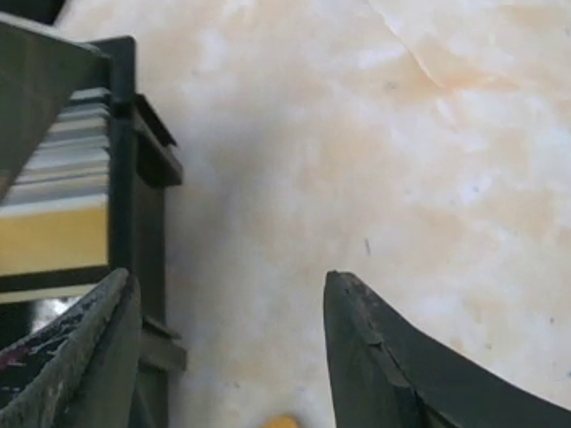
the depth at the surface at 531,222?
Options: 12.5 inches | 1.2 inches | 2.7 inches | 5.8 inches
12.5 inches
How much is the distance from the surface at 94,36 to the surface at 484,104?
Options: 8.3 inches | 4.9 inches
8.3 inches
Give me the depth of the surface at 59,226.
Options: 11.8 inches | 90.4 inches | 23.2 inches | 45.8 inches
11.8 inches
I'd like to know the distance between the surface at 531,222 and the surface at 403,323.
Options: 2.4 inches | 8.8 inches | 4.6 inches | 16.9 inches
8.8 inches
Camera-to-surface at 314,223 range?
Options: 13.0 inches | 26.0 inches | 6.5 inches
13.0 inches
Quick one: depth of the surface at 376,310?
Options: 4.6 inches | 10.0 inches
4.6 inches
Of the two, the surface at 403,323 and the surface at 484,104, which one is farther back?
Options: the surface at 484,104 | the surface at 403,323
the surface at 484,104
From this vantage point, how far off is the surface at 94,36?
Options: 9.8 inches | 4.3 inches | 6.5 inches | 14.9 inches
14.9 inches
